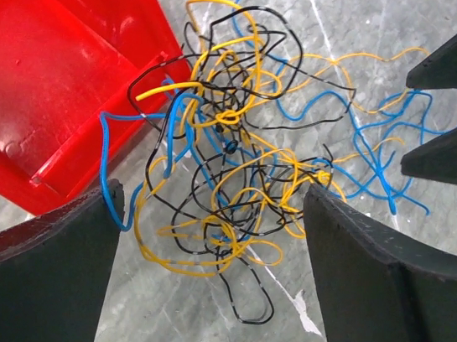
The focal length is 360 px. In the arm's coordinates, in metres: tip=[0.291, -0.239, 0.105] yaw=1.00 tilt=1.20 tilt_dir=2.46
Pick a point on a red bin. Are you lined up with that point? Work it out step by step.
Red bin: at (0, 53)
Spot straight below the gripper: (180, 214)
Offset right in the image ≈ -0.120 m
Offset up in the image ≈ 0.095 m
Image right, in the arm's axes = (cos(yaw), sin(yaw)) = (cos(1.00), sin(1.00)) = (0.540, 0.841)
Image up, in the arm's axes = (-sin(yaw), cos(yaw)) = (-0.841, 0.540)
Move = offset right × image right + offset up × image up = -0.120 × (0.540, 0.841) + 0.095 × (-0.841, 0.540) = (-0.145, -0.050) m
Target = tip + move = (0.291, -0.239) + (-0.145, -0.050) = (0.146, -0.289) m
Distance to move = √((-0.145)² + (-0.050)²) = 0.153 m
Lined up (within 0.02 m)? 0.153 ≥ 0.02, so no
